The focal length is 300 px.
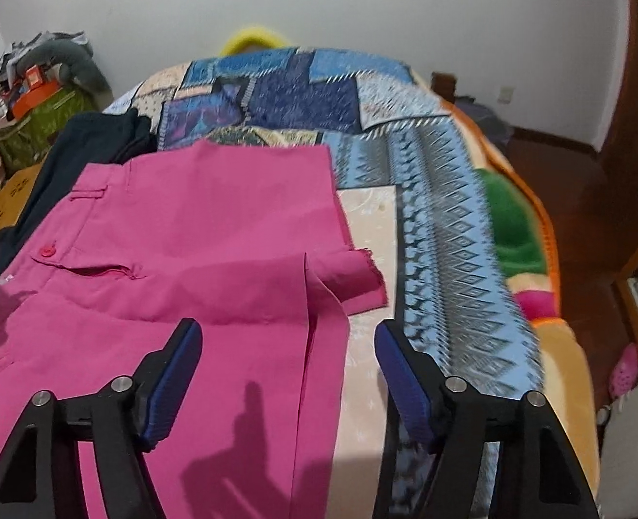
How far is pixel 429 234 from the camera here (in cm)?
24.5

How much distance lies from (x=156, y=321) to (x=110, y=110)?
2.172 feet

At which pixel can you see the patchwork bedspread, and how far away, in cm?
(435, 200), 26.0 cm

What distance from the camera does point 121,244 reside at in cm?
23.0

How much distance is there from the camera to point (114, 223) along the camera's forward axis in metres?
0.25

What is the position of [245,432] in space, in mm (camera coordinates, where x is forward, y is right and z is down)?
(140, -38, 96)

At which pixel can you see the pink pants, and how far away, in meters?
(179, 268), 0.200 meters

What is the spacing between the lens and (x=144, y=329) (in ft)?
0.60

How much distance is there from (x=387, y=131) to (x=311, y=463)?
36.2cm

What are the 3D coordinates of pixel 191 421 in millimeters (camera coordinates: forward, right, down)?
(141, -69, 93)

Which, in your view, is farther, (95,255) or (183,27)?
(183,27)

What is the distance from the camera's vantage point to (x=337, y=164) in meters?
0.32

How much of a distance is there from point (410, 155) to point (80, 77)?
170.9 centimetres

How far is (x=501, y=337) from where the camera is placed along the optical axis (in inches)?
5.76

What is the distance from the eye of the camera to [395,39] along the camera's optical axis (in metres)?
1.05

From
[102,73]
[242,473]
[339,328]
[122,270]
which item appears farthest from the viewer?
[102,73]

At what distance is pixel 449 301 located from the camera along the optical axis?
0.19 metres

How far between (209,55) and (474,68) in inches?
51.12

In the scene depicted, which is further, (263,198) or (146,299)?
(263,198)
